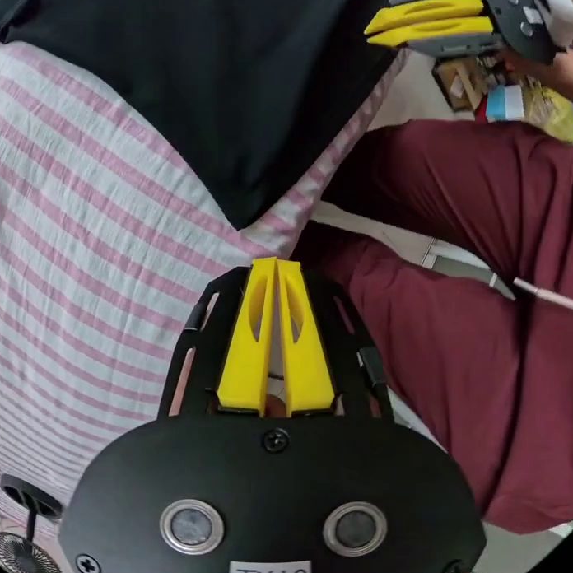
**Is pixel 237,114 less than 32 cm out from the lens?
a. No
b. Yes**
b

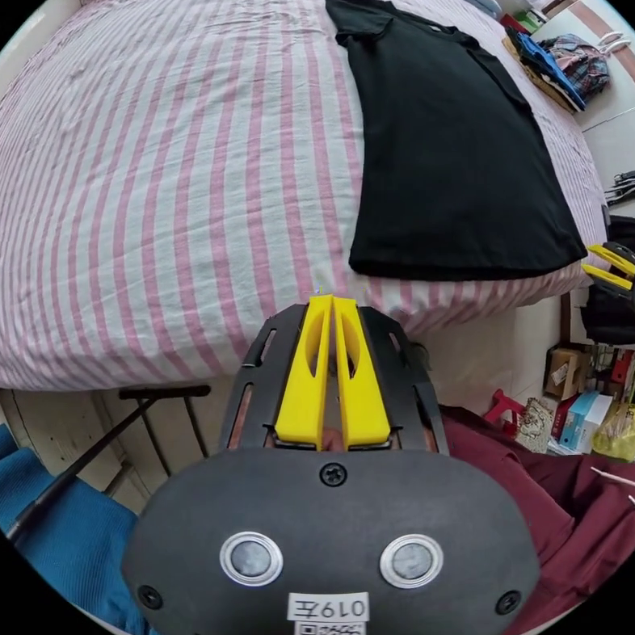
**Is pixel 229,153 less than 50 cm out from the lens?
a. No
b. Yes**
b

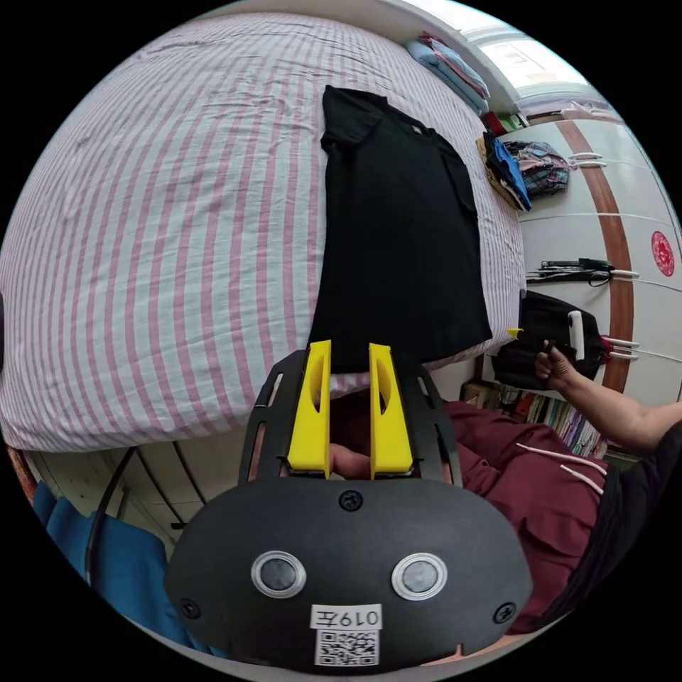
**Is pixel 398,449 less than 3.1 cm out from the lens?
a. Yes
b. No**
b

